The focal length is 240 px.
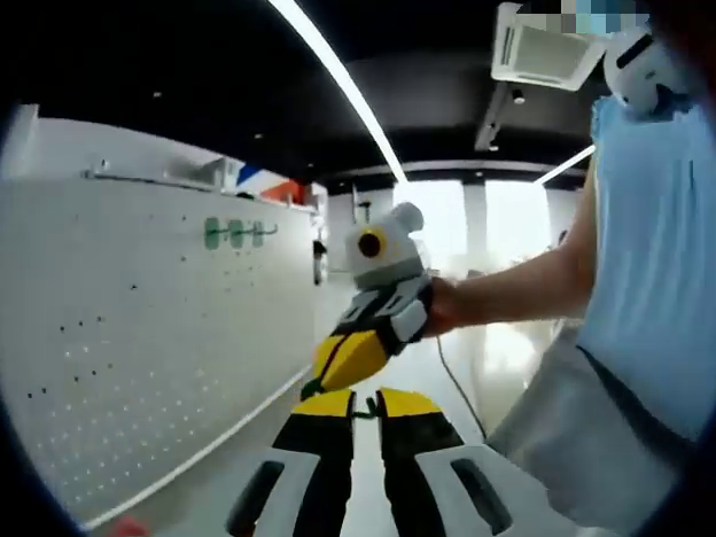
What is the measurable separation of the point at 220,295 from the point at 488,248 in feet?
17.96

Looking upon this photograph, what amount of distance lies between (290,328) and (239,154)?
3.52 meters

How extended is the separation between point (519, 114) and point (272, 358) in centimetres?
408.1

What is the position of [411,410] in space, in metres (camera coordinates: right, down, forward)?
(0.020, 0.054, 0.080)

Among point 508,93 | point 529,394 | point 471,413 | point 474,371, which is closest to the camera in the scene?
point 529,394

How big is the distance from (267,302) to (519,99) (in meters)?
2.85

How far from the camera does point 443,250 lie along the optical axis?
5163 millimetres

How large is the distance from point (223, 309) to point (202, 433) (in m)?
0.19

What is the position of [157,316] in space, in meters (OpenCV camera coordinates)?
(-0.235, 0.053, 0.210)

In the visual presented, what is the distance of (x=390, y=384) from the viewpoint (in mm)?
468

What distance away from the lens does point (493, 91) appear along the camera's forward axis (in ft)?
6.67

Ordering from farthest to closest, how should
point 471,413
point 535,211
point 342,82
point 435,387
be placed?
point 535,211, point 342,82, point 435,387, point 471,413

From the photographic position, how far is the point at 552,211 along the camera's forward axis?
167.63 inches

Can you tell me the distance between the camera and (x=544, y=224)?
430.3 cm

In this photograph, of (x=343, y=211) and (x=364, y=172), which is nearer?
(x=364, y=172)

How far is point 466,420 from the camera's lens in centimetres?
31.6

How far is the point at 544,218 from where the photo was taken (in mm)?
4298

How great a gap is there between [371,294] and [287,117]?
329.7 centimetres

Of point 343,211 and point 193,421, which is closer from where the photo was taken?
point 193,421

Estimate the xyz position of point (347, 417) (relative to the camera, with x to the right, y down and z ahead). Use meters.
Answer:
(-0.004, 0.056, 0.080)

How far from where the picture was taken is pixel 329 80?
2092 millimetres

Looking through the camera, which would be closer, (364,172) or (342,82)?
(342,82)

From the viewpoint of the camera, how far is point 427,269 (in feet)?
0.78
